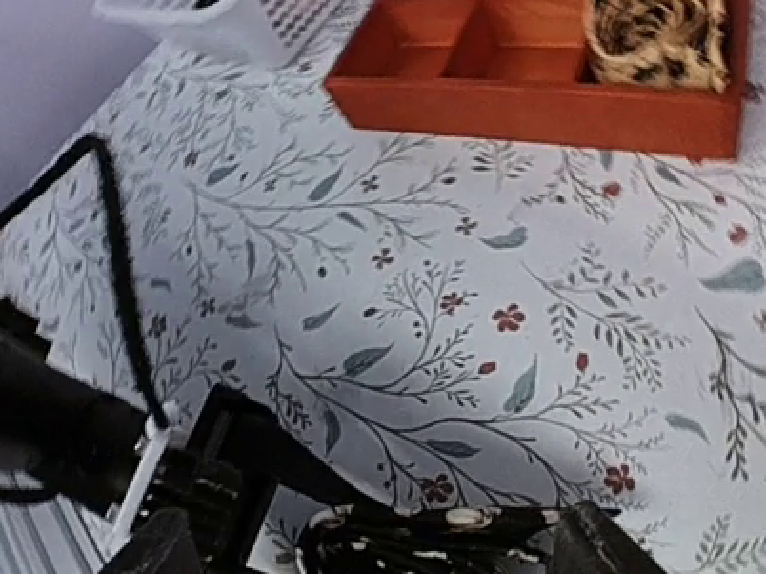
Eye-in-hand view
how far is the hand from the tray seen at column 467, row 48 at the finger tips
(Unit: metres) Close to 0.362 metres.
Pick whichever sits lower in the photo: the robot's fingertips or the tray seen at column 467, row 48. The robot's fingertips are lower in the photo.
